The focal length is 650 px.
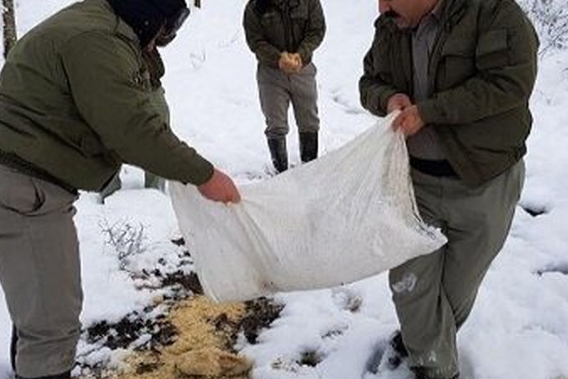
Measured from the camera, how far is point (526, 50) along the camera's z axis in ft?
7.23

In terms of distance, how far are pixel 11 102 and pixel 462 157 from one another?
1.58 meters

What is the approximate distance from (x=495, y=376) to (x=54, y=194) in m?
1.97

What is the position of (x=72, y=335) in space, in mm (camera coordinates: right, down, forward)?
(-771, 532, 2348)

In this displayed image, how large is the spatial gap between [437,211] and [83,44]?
1.45m

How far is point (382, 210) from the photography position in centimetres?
242

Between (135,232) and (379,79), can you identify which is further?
(135,232)

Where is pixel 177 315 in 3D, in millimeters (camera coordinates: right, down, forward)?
(-581, 686, 3529)

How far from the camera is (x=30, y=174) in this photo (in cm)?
214

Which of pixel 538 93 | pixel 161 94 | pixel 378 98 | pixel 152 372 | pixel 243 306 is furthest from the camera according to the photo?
pixel 538 93

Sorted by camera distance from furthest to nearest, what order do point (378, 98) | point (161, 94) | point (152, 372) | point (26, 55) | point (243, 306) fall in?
point (161, 94), point (243, 306), point (152, 372), point (378, 98), point (26, 55)

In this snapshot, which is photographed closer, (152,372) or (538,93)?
(152,372)

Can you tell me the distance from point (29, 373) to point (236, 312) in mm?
1438

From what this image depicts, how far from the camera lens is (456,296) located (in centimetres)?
270

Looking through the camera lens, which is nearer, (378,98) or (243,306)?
(378,98)

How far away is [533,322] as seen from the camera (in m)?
3.30

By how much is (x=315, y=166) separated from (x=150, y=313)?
1.51m

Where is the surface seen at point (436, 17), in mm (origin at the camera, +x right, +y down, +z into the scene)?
(547, -620, 2323)

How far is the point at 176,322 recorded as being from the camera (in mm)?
3467

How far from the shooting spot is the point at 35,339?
7.44 feet

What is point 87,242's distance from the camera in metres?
4.21

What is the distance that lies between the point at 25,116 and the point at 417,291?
5.29 ft

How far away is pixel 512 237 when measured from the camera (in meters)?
4.36
